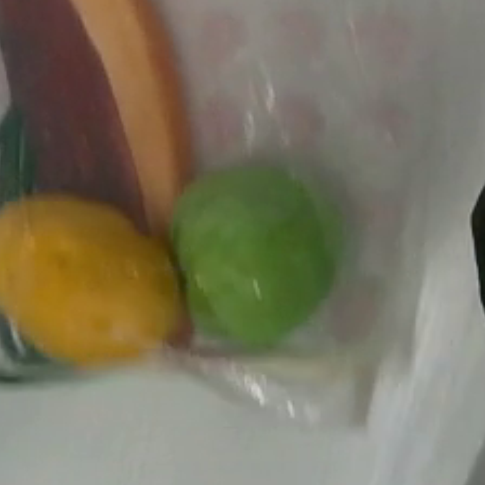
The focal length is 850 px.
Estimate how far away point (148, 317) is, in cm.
36.1
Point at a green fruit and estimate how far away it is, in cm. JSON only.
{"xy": [258, 234], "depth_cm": 35.9}
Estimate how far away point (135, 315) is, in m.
0.36
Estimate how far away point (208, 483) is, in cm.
41.5
